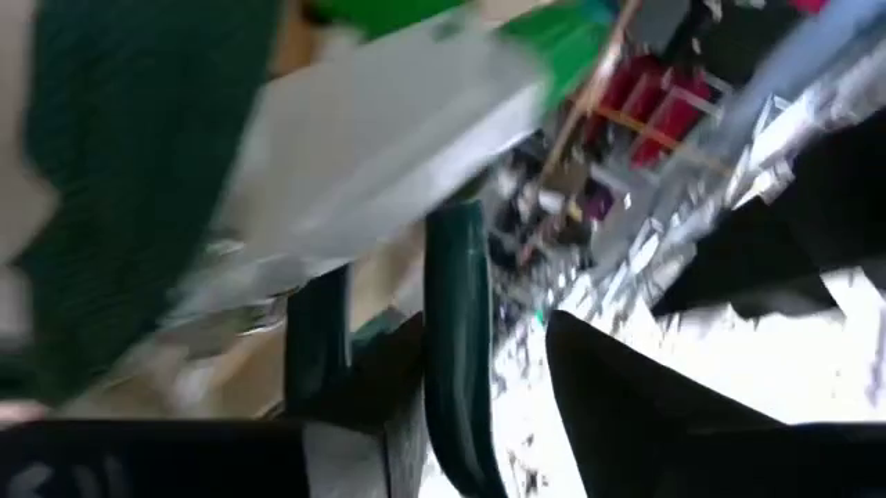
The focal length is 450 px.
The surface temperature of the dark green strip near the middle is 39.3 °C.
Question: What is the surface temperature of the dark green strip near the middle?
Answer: 39.3 °C

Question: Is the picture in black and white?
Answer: No, it's in color.

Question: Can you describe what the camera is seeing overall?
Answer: The view is tilted and shows a cluttered indoor space, with dark gripper parts and dark green strips close to the camera. Pale and green shapes fill the upper left, while red items and many small, jumbled things are visible farther back. A bright white area with dark marks lies at the lower right.

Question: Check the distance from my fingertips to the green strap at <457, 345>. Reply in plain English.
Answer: Right now, the green strap at <457, 345> is 31 mm from the gripper tips.

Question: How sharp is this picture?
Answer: Most of it is blurry, especially the things close to the camera on the left.

